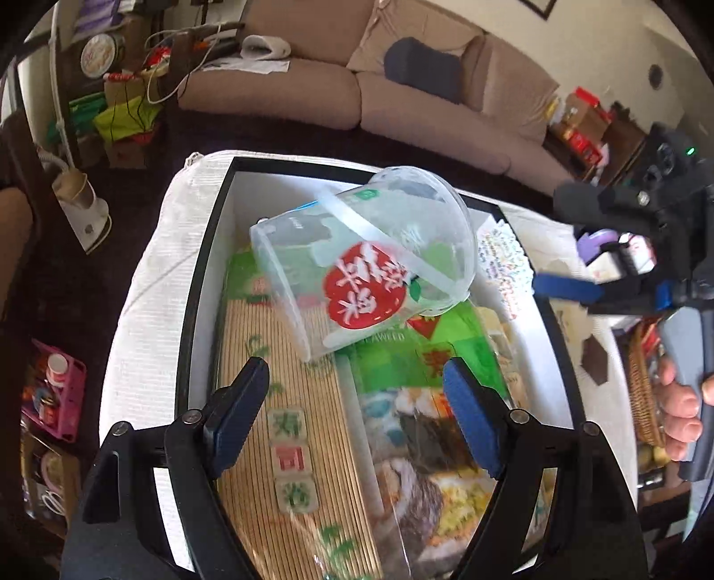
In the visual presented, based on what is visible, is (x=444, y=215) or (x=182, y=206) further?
(x=182, y=206)

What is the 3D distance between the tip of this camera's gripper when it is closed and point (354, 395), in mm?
43

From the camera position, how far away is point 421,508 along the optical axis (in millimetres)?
117

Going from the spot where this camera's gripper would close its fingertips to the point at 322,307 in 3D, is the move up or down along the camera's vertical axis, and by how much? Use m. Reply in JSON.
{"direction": "up", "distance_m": 0.025}

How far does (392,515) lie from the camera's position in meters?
0.114

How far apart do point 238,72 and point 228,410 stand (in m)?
0.955

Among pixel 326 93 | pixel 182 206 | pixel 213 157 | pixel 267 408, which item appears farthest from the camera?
pixel 326 93

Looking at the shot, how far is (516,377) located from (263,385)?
0.203 meters

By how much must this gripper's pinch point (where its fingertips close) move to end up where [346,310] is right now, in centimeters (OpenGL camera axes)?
(-0.4, 2.3, -1.5)

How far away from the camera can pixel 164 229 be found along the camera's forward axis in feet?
0.884

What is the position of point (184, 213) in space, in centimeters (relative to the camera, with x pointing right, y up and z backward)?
(-21.2, 9.3, -28.8)

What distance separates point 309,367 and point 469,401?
10.8 cm

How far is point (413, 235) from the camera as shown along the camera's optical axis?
156 millimetres

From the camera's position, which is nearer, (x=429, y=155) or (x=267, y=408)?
(x=267, y=408)

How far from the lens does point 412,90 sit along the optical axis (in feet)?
2.880

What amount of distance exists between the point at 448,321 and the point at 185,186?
36.8 cm

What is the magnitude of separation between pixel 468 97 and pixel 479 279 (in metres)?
1.355

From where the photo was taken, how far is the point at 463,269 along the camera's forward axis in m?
0.170

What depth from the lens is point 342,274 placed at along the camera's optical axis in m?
0.142

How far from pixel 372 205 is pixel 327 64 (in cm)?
117.0

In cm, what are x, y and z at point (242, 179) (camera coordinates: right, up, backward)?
(-9.4, 9.2, -20.7)

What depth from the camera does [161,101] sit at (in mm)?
594

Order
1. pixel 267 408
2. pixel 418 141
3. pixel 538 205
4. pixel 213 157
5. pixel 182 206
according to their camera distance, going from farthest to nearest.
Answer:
1. pixel 538 205
2. pixel 418 141
3. pixel 213 157
4. pixel 182 206
5. pixel 267 408

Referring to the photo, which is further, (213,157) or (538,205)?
(538,205)

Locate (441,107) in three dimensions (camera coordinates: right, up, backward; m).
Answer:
(0.342, 0.707, -0.870)

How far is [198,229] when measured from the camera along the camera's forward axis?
28.0 cm

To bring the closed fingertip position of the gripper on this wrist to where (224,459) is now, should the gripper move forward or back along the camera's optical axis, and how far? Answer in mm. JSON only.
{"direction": "back", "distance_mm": 67}
